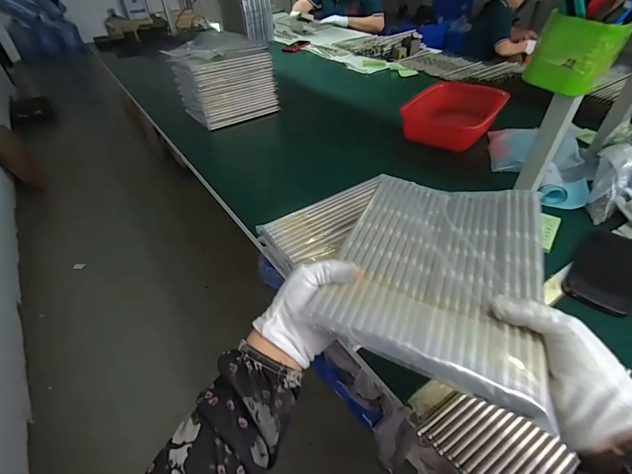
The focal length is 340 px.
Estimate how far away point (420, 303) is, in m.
0.317
